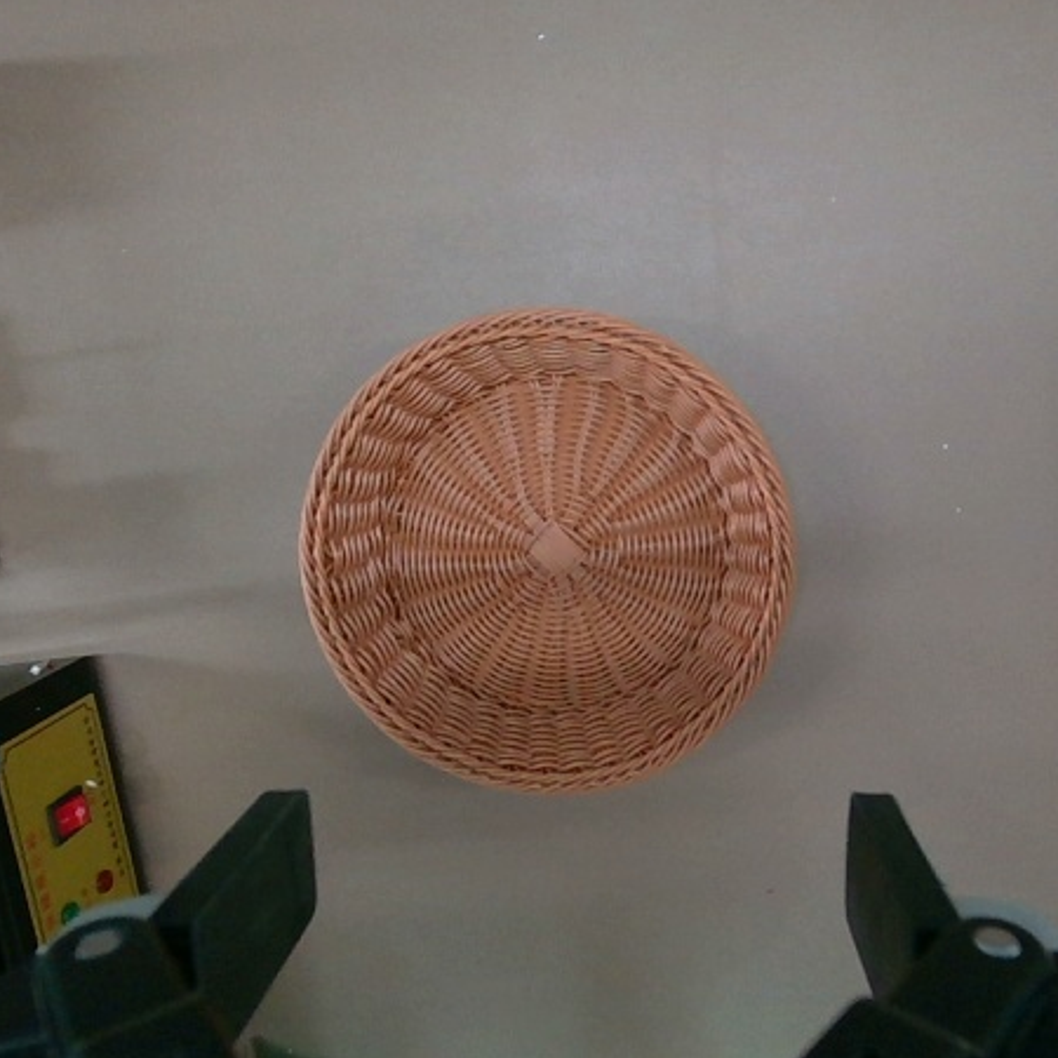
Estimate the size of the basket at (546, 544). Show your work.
Physical size ≈ 28.8 cm
Opposite edges: (302, 550), (791, 550)
Apparent size = 791 - 302 = 489 px
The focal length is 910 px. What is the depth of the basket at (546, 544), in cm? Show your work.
Distance from the camera = focal length · physical size / apparent size = 910 · 28.8 / 489 = 53.6 cm
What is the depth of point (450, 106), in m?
0.553
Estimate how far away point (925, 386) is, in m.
0.584
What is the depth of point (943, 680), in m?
0.614
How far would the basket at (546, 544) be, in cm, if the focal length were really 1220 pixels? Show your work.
Distance from the camera = focal length · physical size / apparent size = 1220 · 28.8 / 489 = 71.9 cm
